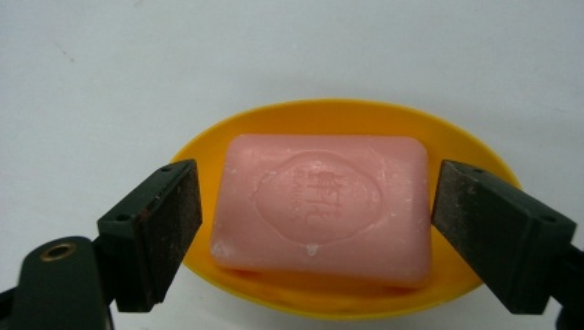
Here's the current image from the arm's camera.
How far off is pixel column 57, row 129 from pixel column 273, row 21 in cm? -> Roughly 17.6 centimetres.
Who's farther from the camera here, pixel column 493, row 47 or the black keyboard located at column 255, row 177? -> Not in view.
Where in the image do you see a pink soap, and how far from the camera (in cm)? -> column 320, row 206, 10.3 centimetres
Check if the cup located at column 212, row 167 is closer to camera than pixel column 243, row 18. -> No cup in this image.
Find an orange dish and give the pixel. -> column 475, row 158
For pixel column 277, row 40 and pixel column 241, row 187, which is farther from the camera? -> Pixel column 277, row 40.
